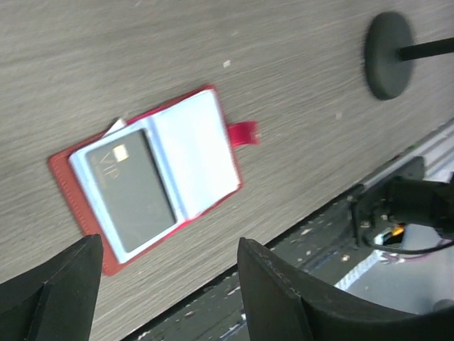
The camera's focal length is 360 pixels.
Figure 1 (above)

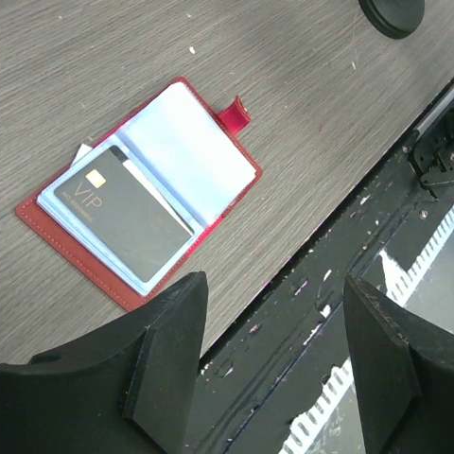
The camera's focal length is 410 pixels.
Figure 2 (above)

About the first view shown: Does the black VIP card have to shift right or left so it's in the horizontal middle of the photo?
right
